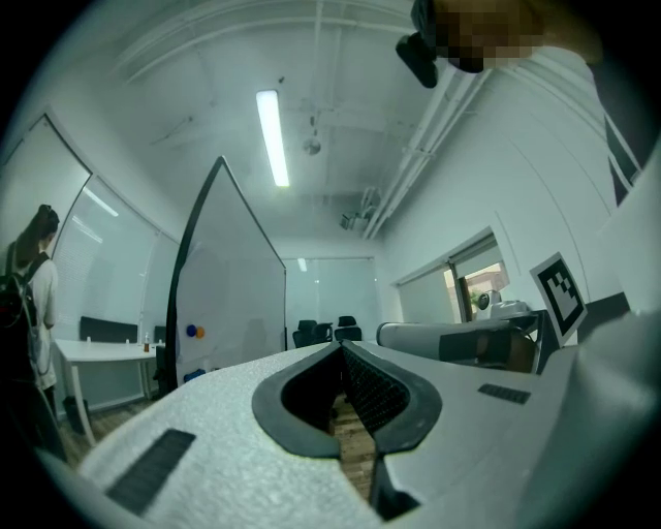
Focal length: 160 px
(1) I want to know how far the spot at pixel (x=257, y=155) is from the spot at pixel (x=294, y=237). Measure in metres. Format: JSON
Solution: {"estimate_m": 1.62}
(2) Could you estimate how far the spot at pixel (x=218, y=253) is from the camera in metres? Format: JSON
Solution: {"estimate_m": 0.43}
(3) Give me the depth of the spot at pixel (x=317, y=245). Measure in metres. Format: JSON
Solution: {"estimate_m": 3.09}
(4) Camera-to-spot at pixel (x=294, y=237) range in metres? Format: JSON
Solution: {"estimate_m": 3.08}
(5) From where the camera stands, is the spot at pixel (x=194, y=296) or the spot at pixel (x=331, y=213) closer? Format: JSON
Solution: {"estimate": "spot at pixel (x=194, y=296)"}
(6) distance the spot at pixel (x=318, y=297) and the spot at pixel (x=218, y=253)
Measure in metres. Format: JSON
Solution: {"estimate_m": 2.39}
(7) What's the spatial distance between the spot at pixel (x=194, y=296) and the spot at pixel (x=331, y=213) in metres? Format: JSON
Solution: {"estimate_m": 3.26}
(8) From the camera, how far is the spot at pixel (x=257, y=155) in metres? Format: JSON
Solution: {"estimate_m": 2.02}
